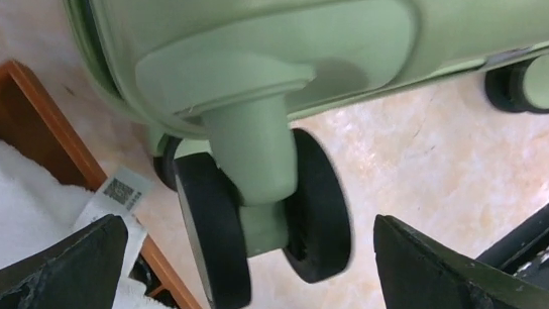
fingertip-to-corner wheel at pixel column 531, row 86 distance - 32.4 cm.
